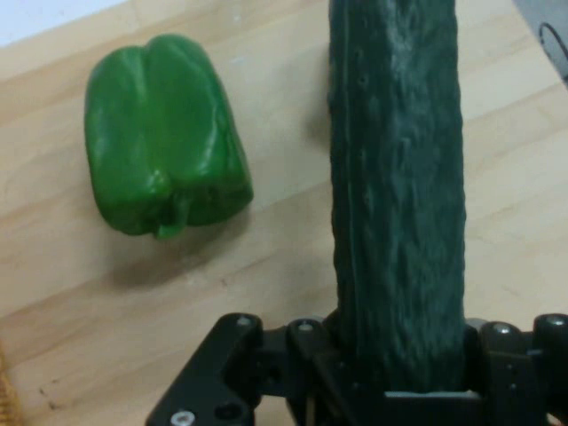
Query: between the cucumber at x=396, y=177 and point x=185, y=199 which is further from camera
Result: point x=185, y=199
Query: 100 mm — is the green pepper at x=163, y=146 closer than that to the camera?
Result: no
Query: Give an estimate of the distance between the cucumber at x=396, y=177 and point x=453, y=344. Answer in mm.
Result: 42 mm
